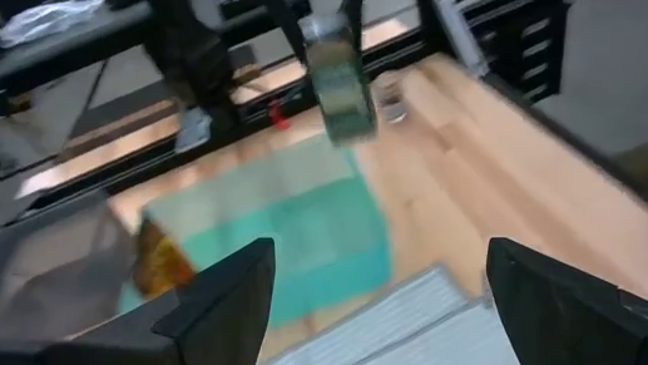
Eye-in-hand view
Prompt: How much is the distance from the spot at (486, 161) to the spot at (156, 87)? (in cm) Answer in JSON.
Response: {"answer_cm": 307.4}

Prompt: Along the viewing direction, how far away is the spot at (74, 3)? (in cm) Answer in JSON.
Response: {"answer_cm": 99.4}

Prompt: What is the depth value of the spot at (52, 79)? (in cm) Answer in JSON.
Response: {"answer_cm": 89.7}

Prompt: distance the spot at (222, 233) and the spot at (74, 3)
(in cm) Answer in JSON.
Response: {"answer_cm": 83.8}

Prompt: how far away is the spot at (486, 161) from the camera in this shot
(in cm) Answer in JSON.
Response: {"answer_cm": 45.2}

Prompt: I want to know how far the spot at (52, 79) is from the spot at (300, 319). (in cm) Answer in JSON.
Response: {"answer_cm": 83.6}

